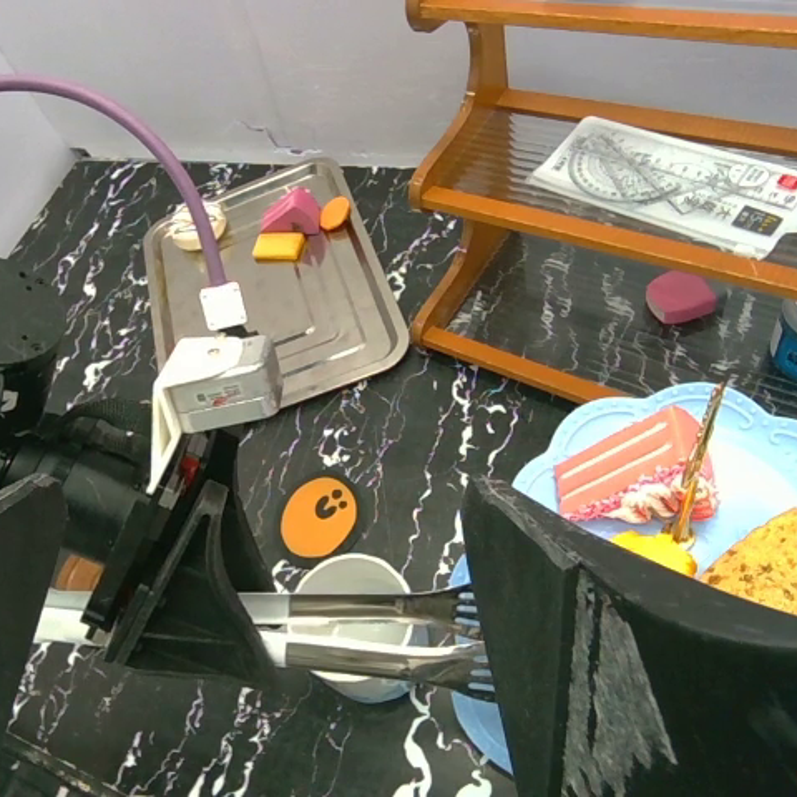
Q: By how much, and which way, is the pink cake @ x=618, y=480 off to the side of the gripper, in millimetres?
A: right 159 mm
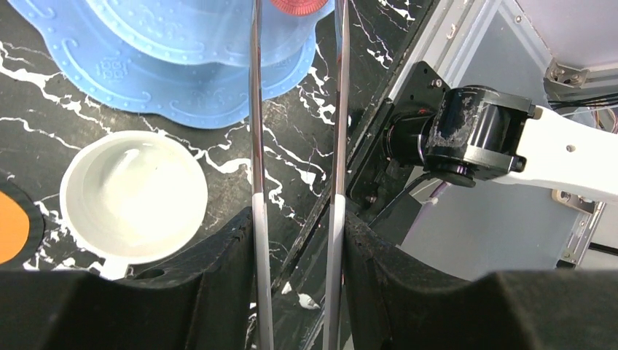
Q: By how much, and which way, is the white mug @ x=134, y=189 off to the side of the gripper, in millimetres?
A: left 148 mm
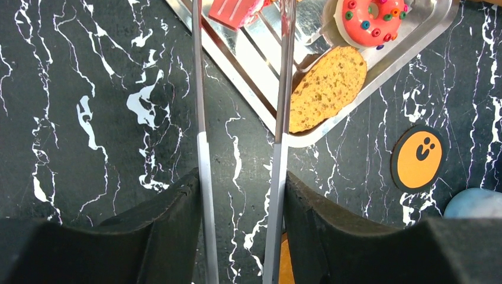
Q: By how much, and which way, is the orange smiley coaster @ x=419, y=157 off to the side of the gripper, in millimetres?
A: right 224 mm
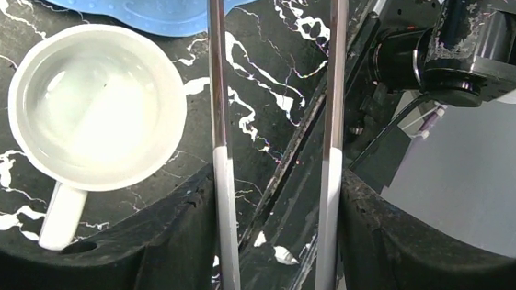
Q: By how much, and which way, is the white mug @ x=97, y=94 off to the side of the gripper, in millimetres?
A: left 128 mm
